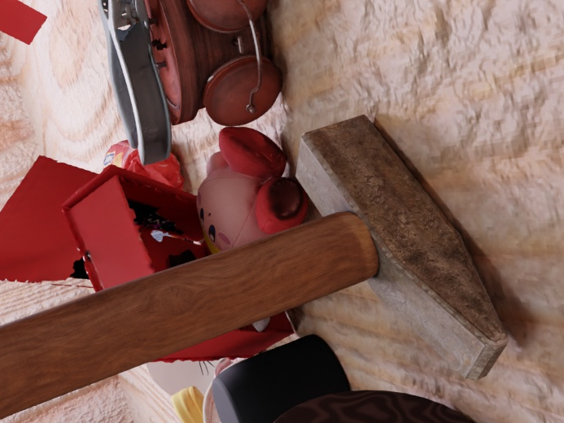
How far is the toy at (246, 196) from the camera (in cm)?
58.7
